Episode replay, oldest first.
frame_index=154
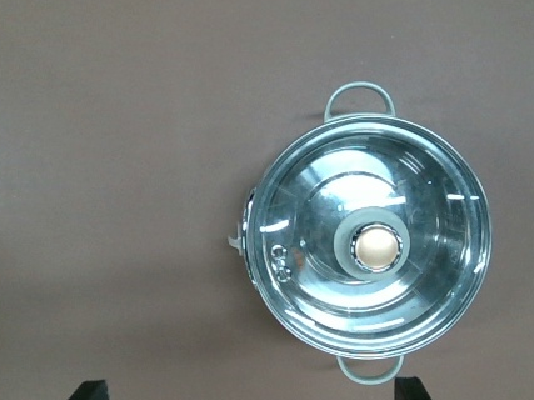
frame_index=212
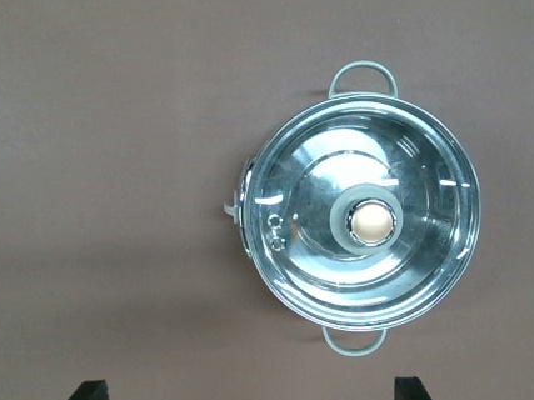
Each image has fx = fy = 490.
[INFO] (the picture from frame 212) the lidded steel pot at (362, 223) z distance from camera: 45 cm
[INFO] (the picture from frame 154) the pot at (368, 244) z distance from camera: 44 cm
